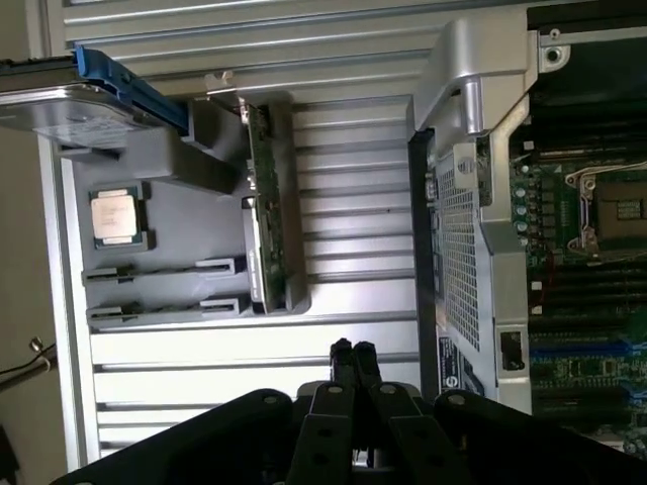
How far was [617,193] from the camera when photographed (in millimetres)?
332

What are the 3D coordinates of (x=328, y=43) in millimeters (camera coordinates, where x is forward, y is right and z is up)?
(362, 5, 186)

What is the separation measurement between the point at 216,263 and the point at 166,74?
7.48 inches

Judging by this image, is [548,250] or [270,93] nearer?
[548,250]

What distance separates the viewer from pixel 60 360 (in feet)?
1.294

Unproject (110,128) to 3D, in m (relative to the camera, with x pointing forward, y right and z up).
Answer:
(0.292, -0.157, 0.088)

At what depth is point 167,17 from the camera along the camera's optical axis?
375mm

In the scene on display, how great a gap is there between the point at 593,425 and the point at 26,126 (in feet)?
1.652

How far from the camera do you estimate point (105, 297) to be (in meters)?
0.378

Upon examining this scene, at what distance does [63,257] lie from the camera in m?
0.393

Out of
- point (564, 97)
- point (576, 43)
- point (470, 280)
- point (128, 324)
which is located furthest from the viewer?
point (128, 324)

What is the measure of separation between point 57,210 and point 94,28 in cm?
18.1

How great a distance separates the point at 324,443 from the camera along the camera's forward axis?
0.268 ft

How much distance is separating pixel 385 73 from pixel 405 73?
0.018 meters

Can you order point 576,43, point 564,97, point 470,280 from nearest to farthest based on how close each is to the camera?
point 576,43
point 470,280
point 564,97

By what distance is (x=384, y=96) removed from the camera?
0.358m

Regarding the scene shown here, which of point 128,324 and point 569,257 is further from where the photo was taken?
point 128,324

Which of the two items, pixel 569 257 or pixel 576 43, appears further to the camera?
pixel 569 257

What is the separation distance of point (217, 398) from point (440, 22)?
0.405 meters

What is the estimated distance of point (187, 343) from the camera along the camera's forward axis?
15.19 inches

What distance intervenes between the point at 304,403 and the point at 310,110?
1.007 ft

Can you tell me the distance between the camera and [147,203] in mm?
372

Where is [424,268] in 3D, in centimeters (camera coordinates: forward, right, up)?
(34.6, 8.8, -1.8)
